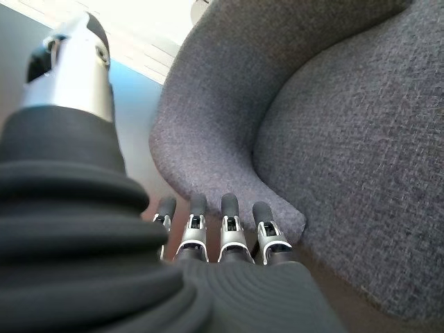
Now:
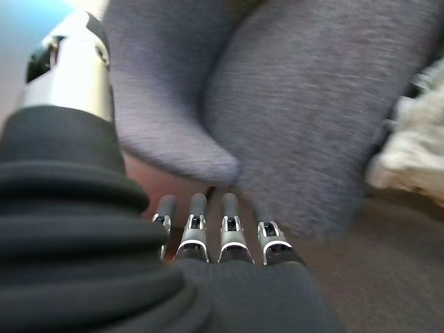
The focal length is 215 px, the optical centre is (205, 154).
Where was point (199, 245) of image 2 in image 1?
on the gripper
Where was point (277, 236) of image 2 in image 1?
on the gripper
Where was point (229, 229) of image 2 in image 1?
on the gripper
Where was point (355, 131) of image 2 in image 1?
out of view
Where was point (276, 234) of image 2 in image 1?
on the gripper
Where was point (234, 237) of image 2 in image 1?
on the gripper
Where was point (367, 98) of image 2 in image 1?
out of view
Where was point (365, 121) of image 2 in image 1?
out of view
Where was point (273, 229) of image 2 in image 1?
on the gripper
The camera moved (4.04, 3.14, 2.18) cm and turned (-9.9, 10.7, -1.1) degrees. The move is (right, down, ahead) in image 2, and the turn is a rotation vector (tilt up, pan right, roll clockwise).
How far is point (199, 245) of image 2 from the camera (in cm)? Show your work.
In image 1: it moves with the camera, so can't triangulate
Estimated depth ~ 11.2 cm
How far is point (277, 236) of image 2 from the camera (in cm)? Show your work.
In image 1: it moves with the camera, so can't triangulate
Estimated depth ~ 11.5 cm
